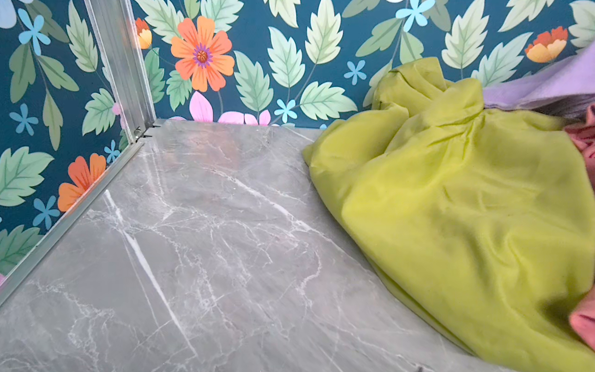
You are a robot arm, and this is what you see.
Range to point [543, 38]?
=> Somewhere near 398 millimeters.
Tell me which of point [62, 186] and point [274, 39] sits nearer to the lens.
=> Going with point [62, 186].
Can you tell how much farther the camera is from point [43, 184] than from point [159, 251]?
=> 76 millimeters more distance.
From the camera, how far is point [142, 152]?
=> I'd say 361 millimeters.
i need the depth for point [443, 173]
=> It's roughly 266 millimeters from the lens.
